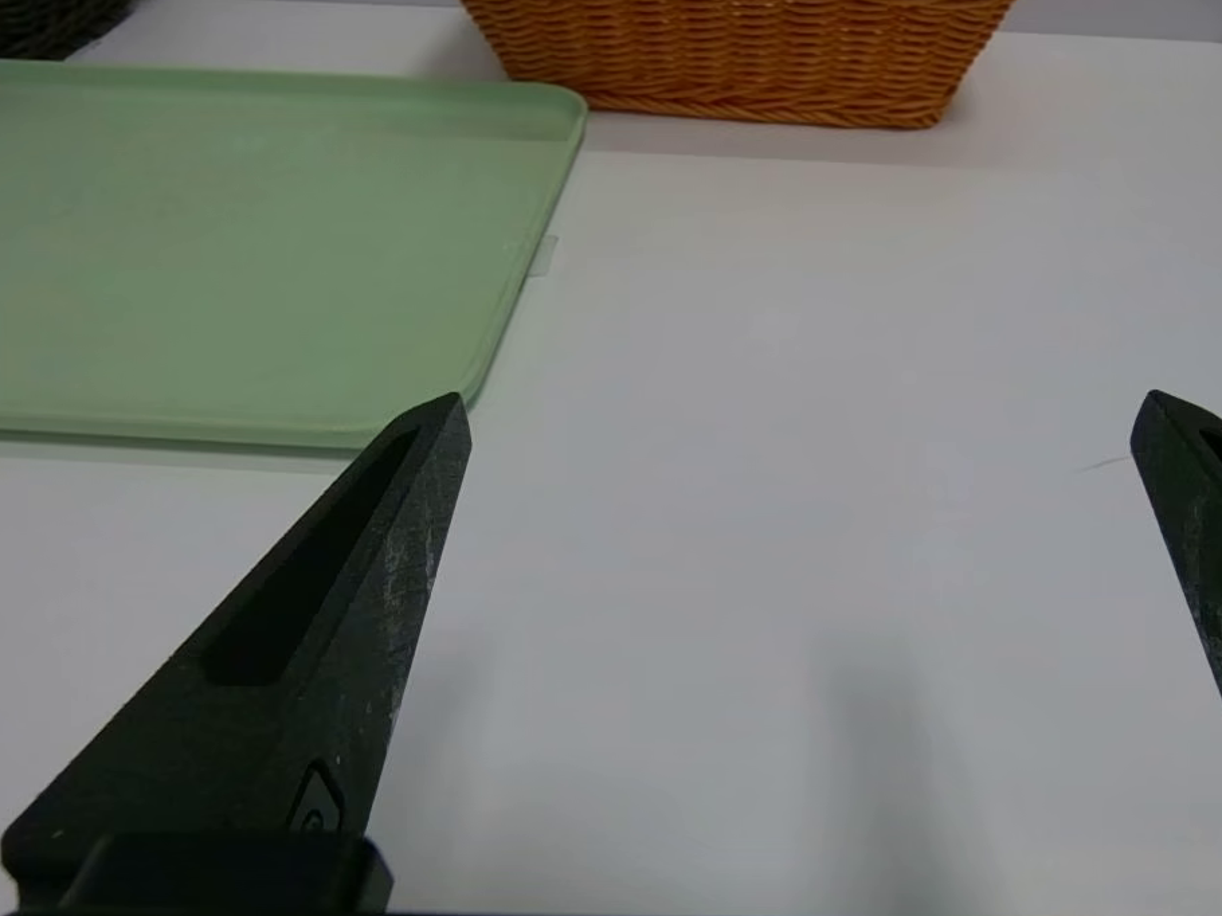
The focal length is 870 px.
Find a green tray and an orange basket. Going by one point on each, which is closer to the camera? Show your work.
Green tray: at (199, 255), depth ≈ 33.6 cm
Orange basket: at (838, 47), depth ≈ 40.2 cm
Compare the depths: 33.6 < 40.2
Closer to the camera: green tray
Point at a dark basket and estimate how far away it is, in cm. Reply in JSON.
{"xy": [26, 14], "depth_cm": 45.8}
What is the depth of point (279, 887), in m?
0.06
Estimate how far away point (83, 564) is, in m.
0.23
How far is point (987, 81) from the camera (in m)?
0.49
